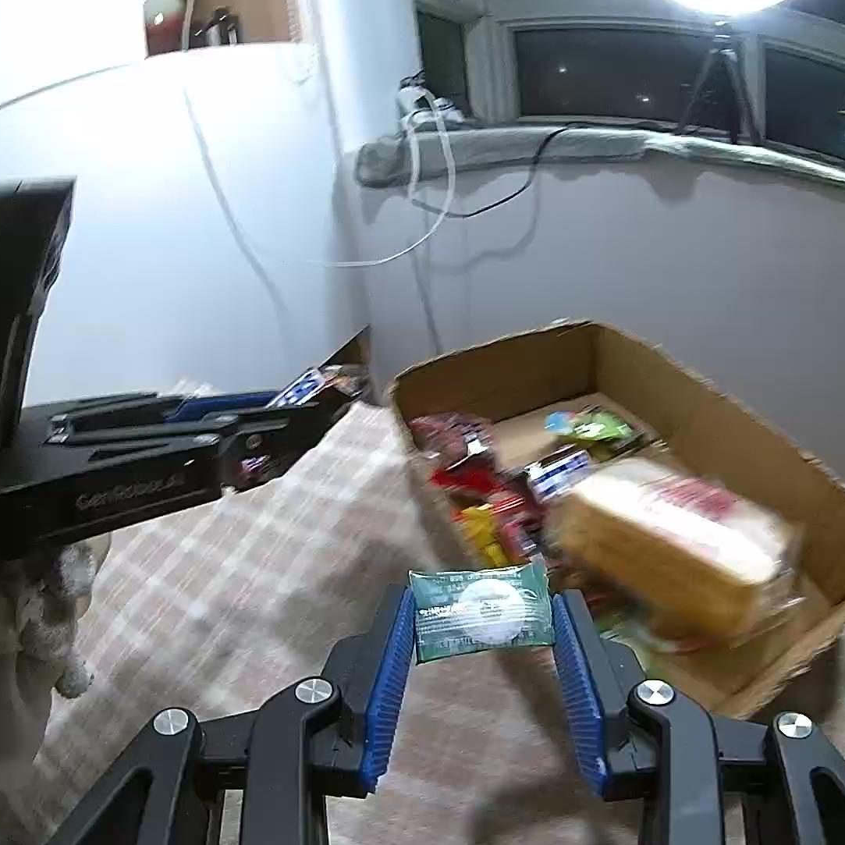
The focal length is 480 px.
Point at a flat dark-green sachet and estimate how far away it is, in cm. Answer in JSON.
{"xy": [480, 615], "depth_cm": 11.8}
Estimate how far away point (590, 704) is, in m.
0.076
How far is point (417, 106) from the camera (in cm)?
65.4
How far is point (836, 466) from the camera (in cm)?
62.2
